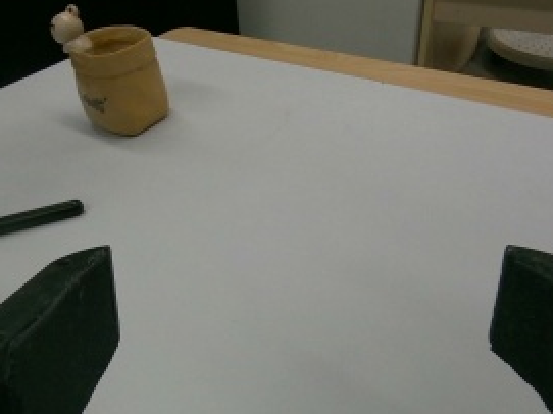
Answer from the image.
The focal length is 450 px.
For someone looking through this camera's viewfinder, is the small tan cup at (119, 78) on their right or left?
left
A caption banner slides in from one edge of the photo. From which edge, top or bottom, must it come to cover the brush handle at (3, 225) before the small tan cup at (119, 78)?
bottom
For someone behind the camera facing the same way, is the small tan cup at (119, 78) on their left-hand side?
yes
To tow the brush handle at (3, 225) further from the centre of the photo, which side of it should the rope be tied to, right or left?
left
